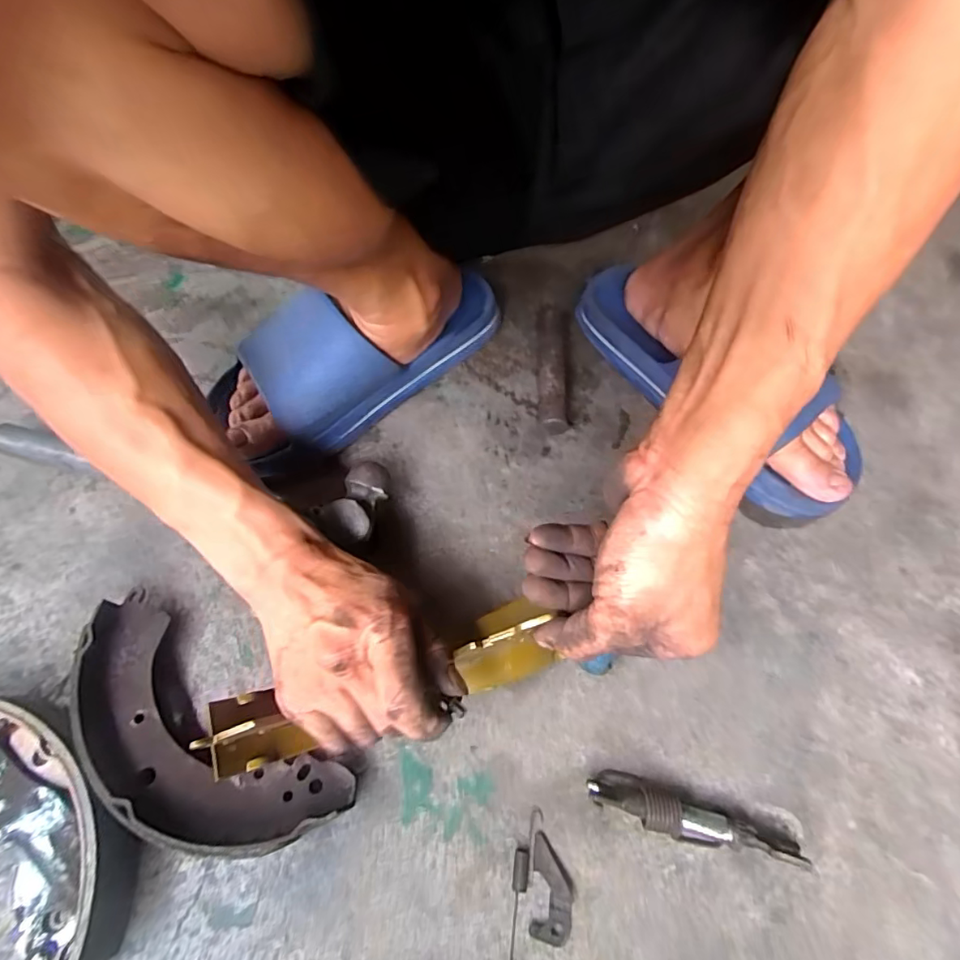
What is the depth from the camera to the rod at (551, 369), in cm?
48.9
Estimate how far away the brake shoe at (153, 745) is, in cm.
34.0
